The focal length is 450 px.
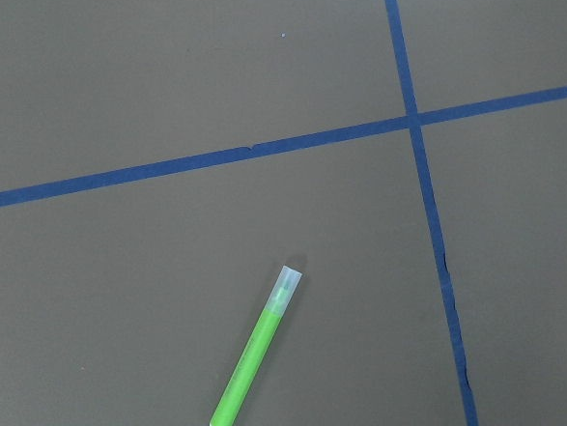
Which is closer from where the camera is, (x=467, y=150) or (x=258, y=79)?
(x=258, y=79)

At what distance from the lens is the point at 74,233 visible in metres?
0.326

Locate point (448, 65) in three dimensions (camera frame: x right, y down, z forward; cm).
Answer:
(13.7, -12.2, 36.8)

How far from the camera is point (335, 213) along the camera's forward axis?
0.355 m

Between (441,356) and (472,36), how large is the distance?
269 mm

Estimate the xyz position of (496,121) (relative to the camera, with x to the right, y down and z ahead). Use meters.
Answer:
(0.180, -0.078, 0.374)

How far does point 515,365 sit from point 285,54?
12.70 inches

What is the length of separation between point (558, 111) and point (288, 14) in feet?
0.811

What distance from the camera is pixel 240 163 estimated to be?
34.3 cm

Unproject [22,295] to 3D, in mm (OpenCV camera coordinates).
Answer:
(-185, 58, 322)

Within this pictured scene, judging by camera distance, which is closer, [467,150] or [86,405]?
[86,405]

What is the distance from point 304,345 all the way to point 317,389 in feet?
0.122

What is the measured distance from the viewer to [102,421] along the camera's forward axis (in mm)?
331

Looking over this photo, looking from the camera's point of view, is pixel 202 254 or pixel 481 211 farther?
pixel 481 211

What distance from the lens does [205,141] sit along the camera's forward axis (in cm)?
33.9

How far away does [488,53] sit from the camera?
0.373 m

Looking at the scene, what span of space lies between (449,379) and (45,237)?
33.4cm

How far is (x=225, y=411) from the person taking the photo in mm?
330

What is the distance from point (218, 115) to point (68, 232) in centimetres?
13.8

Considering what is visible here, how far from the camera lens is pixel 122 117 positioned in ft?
1.083

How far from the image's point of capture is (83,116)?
1.070ft
